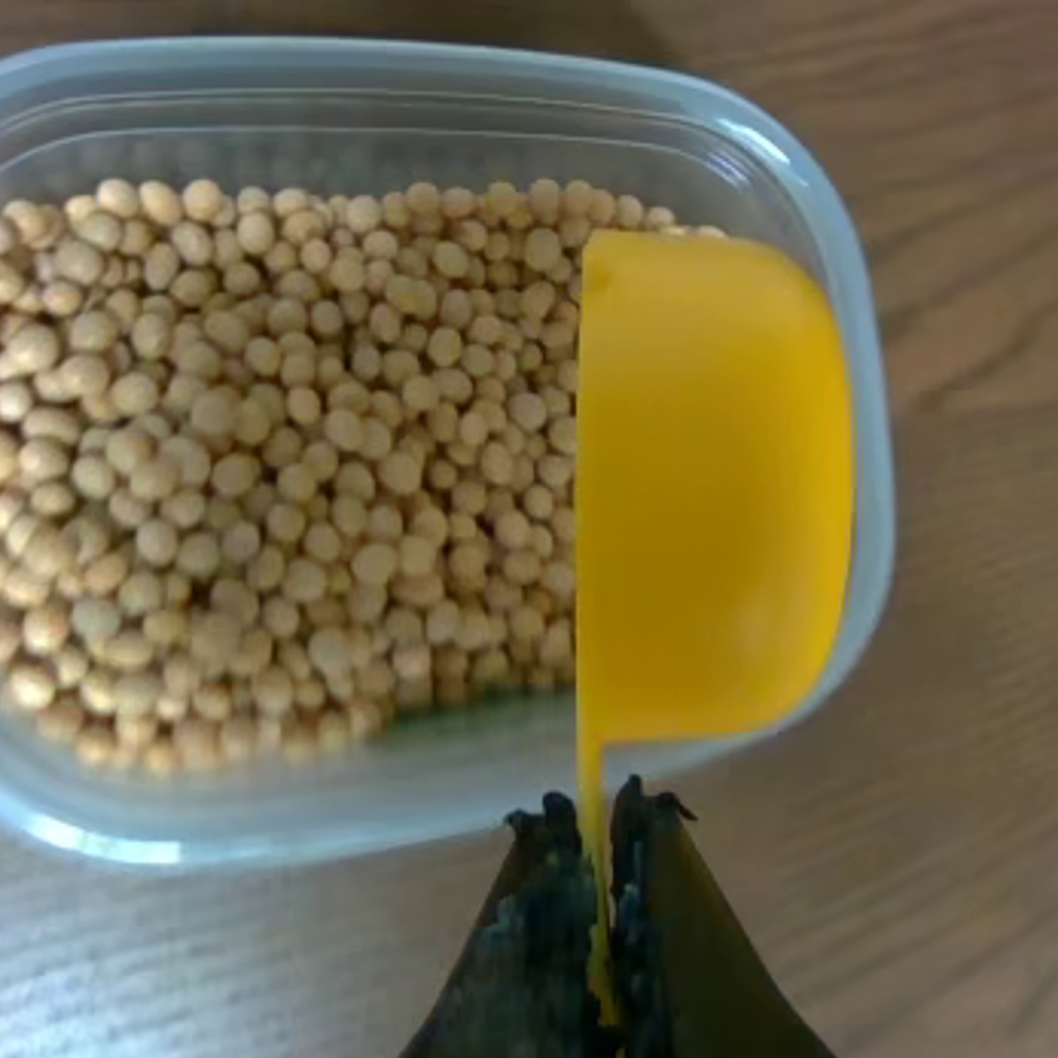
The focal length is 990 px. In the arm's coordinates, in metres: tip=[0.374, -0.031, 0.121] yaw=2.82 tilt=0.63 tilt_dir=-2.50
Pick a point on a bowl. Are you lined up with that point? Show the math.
Bowl: pixel (333, 117)
Where the gripper would land, going straight down: (569, 906)
Gap right in the image ≈ -0.016 m
Gap up in the image ≈ 0.104 m
Image right, in the arm's axes = (cos(yaw), sin(yaw)) = (cos(2.82), sin(2.82)) = (-0.949, 0.316)
Image up, in the arm's axes = (-sin(yaw), cos(yaw)) = (-0.316, -0.949)
Move = gap right · image right + gap up · image up = -0.016 · (-0.949, 0.316) + 0.104 · (-0.316, -0.949) = (-0.018, -0.104) m
New position = tip + move = (0.374, -0.031) + (-0.018, -0.104) = (0.356, -0.135) m
Distance to move = √((-0.018)² + (-0.104)²) = 0.106 m
Lined up (within 0.02 m)? 0.106 ≥ 0.02, so no
